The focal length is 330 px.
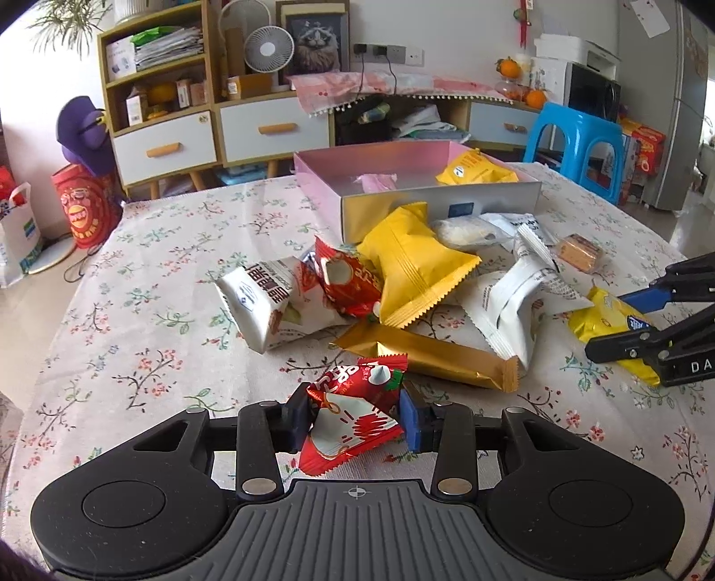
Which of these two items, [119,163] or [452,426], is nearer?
[452,426]

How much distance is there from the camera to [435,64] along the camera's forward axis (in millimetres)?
1153

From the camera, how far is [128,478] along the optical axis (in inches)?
2.07

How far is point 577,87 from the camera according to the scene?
100.6 centimetres

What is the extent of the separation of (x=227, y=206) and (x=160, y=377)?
268mm

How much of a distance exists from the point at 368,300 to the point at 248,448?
151 mm

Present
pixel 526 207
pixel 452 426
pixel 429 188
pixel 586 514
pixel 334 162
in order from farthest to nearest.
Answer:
pixel 334 162
pixel 526 207
pixel 429 188
pixel 452 426
pixel 586 514

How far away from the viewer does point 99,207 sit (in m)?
0.96

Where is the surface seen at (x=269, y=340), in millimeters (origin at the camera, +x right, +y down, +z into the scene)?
(-49, 17, 177)

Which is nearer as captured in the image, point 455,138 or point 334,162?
point 334,162

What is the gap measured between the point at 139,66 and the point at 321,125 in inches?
26.82

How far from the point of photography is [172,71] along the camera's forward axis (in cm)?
84.8

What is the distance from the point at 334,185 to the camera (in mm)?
408

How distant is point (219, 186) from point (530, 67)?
152.1 centimetres

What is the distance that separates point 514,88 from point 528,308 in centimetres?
155.6

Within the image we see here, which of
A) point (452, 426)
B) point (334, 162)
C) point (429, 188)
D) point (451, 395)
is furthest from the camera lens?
point (334, 162)

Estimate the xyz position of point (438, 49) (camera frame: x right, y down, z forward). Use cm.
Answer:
(34.8, -113.2, 110.7)

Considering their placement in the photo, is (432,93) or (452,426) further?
(432,93)

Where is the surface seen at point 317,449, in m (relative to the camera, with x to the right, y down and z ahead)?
(-0.016, 0.055, 0.121)

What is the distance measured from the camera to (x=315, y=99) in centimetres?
92.9

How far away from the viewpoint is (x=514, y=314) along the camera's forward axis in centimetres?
17.7

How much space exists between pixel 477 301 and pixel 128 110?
1219 mm

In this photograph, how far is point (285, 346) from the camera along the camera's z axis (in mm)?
209
